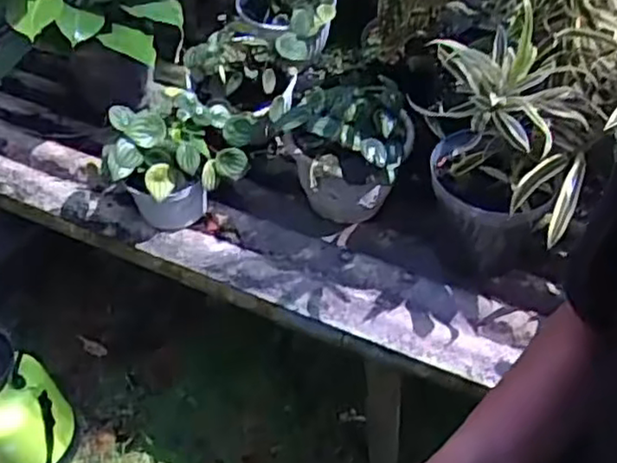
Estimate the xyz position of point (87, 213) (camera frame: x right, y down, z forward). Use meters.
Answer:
(-0.369, -0.030, 1.156)

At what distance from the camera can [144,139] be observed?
0.998m

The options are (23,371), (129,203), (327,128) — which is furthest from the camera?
(23,371)

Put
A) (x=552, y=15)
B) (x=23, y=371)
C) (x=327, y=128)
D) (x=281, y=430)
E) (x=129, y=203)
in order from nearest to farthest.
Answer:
(x=552, y=15) → (x=327, y=128) → (x=129, y=203) → (x=23, y=371) → (x=281, y=430)

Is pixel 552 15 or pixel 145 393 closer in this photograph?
pixel 552 15

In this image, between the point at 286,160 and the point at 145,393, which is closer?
the point at 286,160

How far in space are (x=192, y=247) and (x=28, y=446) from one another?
0.549 metres

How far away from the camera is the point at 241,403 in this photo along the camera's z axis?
1518mm

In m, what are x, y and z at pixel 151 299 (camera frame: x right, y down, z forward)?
(-0.376, 0.163, 1.649)

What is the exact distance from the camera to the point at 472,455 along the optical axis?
1.334 feet

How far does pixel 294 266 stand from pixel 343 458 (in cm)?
53.6

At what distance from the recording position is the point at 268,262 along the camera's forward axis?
42.79 inches

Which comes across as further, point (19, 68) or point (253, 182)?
point (19, 68)

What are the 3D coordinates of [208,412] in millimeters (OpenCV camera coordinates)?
(-219, 394, 1506)

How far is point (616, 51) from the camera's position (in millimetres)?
818

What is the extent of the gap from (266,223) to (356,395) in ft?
1.753

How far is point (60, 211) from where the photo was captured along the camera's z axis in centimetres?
117.1

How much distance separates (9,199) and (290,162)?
498mm

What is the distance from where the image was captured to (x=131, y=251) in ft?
3.793

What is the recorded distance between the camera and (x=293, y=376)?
1549mm

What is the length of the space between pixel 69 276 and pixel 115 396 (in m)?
0.299

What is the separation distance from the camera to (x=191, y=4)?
1348 mm

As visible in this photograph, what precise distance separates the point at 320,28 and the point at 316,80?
122mm
